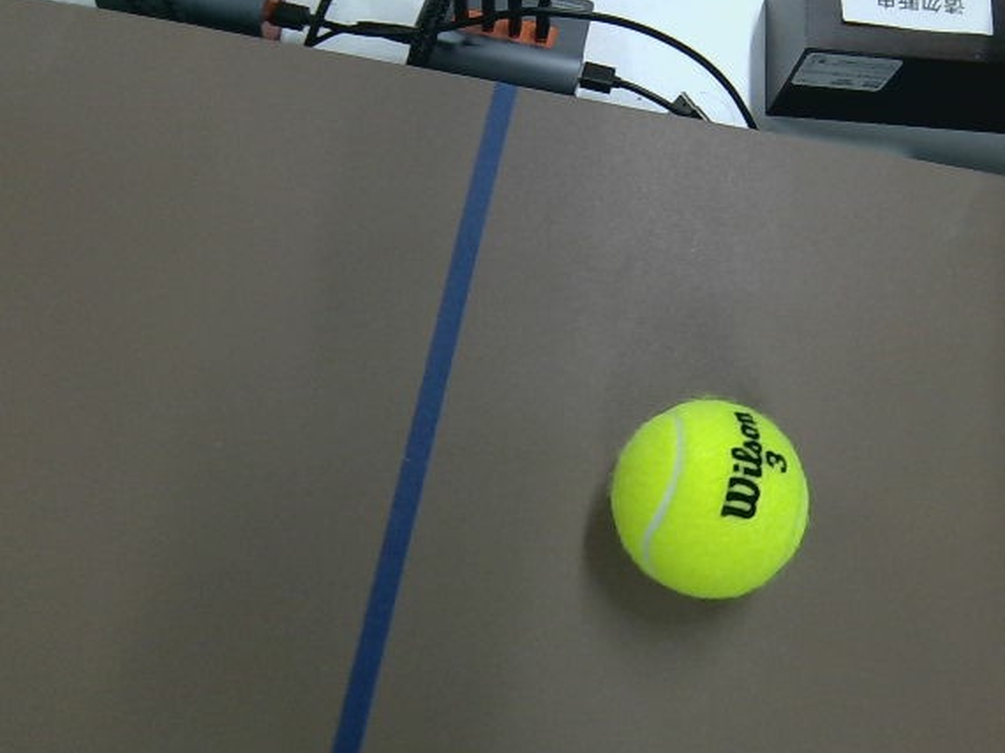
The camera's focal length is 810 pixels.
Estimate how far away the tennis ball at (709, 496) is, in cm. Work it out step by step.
Real size ~ 6.6 cm
Opposite edges: (709, 401), (709, 596)
Size in the image = 596 - 401 = 195 px
Depth = focal length * real size / size in the image = 810 * 6.6 / 195 = 27.4 cm
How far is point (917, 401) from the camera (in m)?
0.338
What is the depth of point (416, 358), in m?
0.331
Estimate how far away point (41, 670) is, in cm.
29.8
